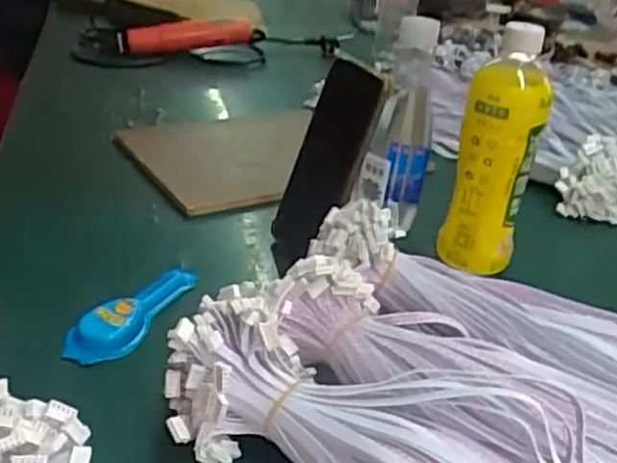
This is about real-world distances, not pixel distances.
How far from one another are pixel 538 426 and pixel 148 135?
63.9 centimetres

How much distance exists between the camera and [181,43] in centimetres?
128.1

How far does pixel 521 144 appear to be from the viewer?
55.3 centimetres

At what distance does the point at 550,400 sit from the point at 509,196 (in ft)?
0.69

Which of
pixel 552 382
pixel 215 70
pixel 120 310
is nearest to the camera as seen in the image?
pixel 552 382

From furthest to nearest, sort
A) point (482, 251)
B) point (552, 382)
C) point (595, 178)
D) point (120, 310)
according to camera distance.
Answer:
point (595, 178) → point (482, 251) → point (120, 310) → point (552, 382)

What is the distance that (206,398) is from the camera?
1.281 feet

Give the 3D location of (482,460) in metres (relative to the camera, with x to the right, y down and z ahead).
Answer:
(0.089, 0.117, 0.366)

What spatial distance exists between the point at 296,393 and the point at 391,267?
6.00 inches

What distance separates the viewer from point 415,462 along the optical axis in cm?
35.1

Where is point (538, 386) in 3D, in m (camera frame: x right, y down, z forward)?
(0.135, 0.091, 0.422)

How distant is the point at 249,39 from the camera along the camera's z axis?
1.25 metres

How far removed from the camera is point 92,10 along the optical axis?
1.42 meters

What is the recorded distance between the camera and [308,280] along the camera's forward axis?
1.511ft

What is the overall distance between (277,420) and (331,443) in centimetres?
3.5

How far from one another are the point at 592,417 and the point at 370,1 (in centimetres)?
104.4

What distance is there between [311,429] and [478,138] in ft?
0.93

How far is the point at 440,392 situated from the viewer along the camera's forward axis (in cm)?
38.2

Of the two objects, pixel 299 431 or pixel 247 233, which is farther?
pixel 247 233

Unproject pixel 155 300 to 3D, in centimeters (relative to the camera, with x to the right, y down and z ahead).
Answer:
(-11.4, 5.1, 54.1)

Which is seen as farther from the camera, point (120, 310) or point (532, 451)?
point (120, 310)

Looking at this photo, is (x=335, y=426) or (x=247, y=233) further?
(x=247, y=233)

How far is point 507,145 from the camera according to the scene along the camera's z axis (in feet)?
1.81
